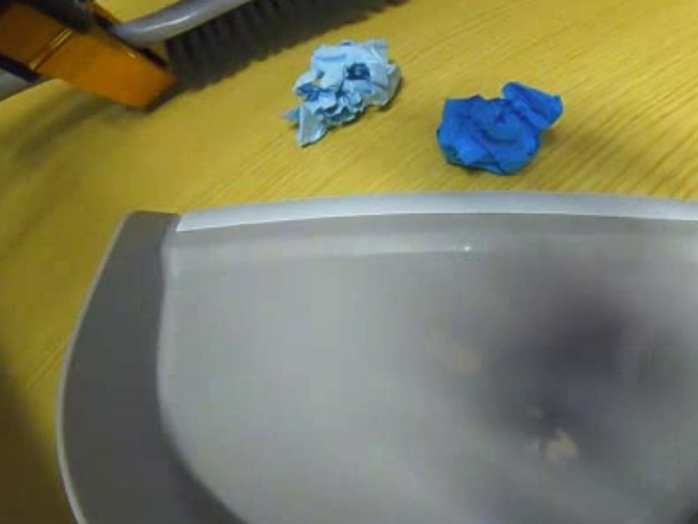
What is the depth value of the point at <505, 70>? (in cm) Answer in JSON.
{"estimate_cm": 24.9}
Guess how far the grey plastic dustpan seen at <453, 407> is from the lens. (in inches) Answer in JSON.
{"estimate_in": 6.1}
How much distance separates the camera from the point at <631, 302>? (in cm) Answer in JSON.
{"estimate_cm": 15.9}
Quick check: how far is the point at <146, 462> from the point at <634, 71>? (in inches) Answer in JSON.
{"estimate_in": 10.5}
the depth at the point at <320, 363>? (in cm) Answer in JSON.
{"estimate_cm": 16.8}
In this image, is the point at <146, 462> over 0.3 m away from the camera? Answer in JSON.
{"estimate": false}
